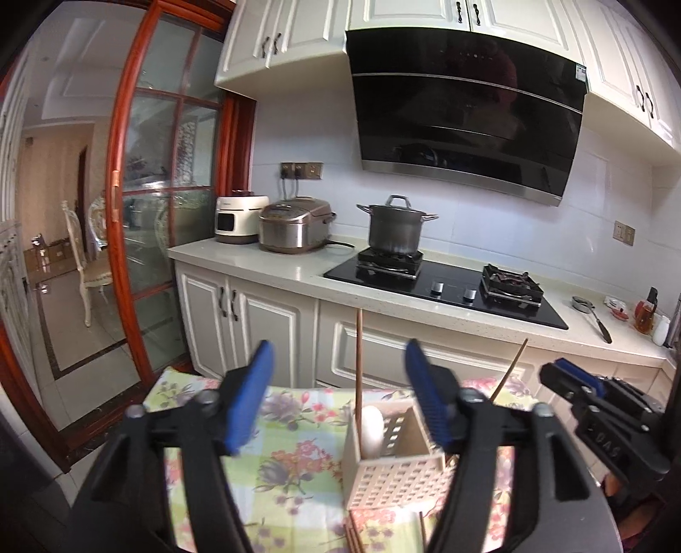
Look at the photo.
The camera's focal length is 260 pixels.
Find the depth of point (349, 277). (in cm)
80.7 centimetres

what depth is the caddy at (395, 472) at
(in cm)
20.0 centimetres

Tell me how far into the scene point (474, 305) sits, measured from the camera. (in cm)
66.7 centimetres

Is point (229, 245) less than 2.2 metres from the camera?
yes

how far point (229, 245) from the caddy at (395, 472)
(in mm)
1131 millimetres

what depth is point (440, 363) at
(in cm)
68.2 centimetres

